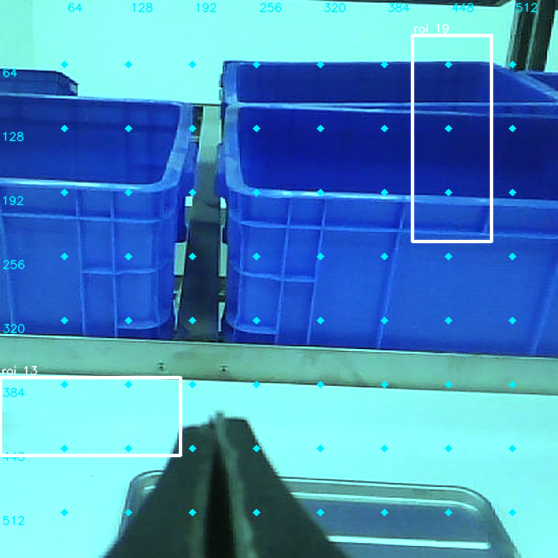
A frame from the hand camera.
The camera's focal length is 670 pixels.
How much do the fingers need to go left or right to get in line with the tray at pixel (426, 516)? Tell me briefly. Approximately 138 millimeters to the right.
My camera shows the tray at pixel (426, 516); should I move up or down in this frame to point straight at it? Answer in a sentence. That's a move down.
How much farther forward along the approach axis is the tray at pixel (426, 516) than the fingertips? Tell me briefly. 257 millimeters from the fingertips.
